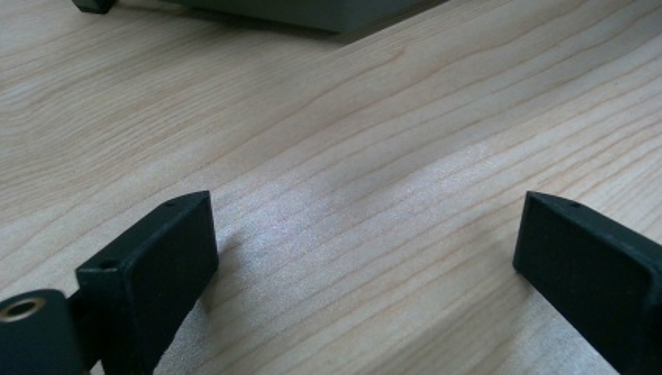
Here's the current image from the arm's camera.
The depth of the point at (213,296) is 9.6cm.
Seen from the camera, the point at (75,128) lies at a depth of 12.1cm.
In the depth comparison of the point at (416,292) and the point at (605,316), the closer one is the point at (605,316).
